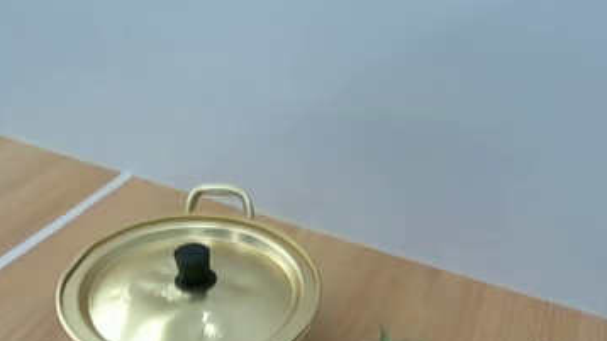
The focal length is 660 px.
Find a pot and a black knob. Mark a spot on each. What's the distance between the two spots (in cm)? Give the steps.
Pot: at (189, 309), depth ~ 41.5 cm
Black knob: at (195, 277), depth ~ 42.6 cm
Gap across the image ~ 2.0 cm
Depth gap = 42.6 - 41.5 = 1.1 cm
Straight-line distance = sqrt(gap across the image**2 + depth gap**2) = sqrt(2.0**2 + 1.1**2) = 2.3 cm
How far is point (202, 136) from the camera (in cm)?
62.9
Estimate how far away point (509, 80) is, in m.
0.48
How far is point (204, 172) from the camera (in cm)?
65.2
